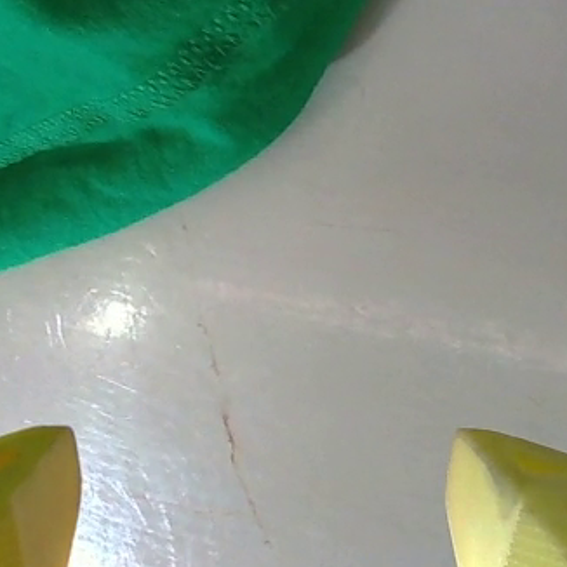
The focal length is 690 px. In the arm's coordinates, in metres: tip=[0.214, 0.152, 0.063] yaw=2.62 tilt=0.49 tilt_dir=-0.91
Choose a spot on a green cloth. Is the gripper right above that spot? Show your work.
Green cloth: at (136, 46)
Going straight down, the gripper lands at: (378, 313)
Offset right in the picture ≈ -0.032 m
Offset up in the picture ≈ 0.054 m
Picture right, in the arm's axes = (cos(yaw), sin(yaw)) = (cos(2.62), sin(2.62)) = (-0.867, 0.498)
Picture up, in the arm's axes = (-sin(yaw), cos(yaw)) = (-0.498, -0.867)
Move = offset right · picture right + offset up · picture up = -0.032 · (-0.867, 0.498) + 0.054 · (-0.498, -0.867) = (0.001, -0.063) m
Target = tip + move = (0.214, 0.152) + (0.001, -0.063) = (0.215, 0.089) m
Length of the move = √(0.001² + (-0.063)²) = 0.063 m
Lined up (within 0.02 m)? 0.063 ≥ 0.02, so no
